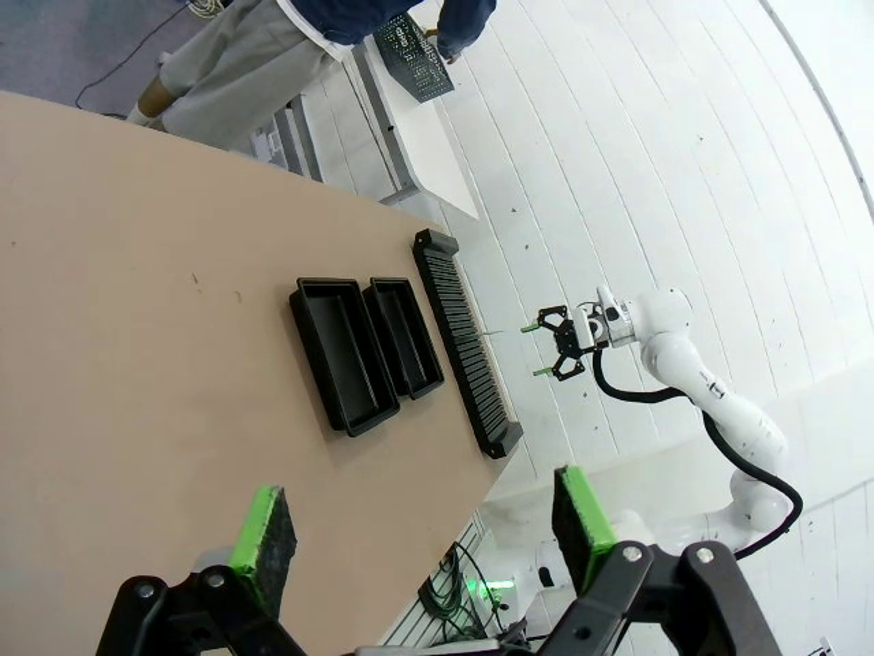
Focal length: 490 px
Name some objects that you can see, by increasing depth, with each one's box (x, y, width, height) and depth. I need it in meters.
black plastic tray: [290, 279, 110, 158], 0.628 m
black plastic tray: [365, 277, 79, 122], 0.795 m
black slotted rack: [412, 230, 111, 229], 0.988 m

